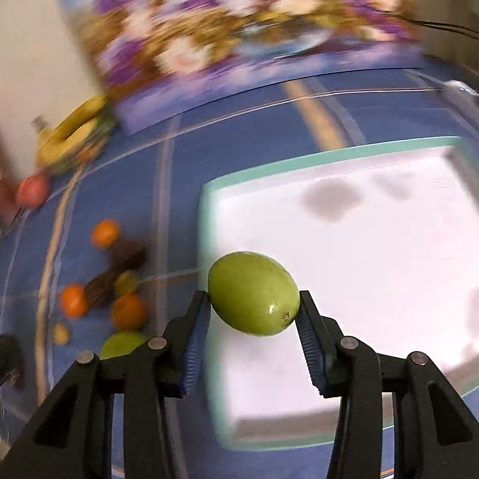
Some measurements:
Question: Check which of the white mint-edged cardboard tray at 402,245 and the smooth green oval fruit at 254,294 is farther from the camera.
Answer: the white mint-edged cardboard tray

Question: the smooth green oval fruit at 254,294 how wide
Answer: 4.0 centimetres

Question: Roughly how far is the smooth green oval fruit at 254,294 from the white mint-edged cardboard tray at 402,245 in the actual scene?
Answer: 15.8 centimetres

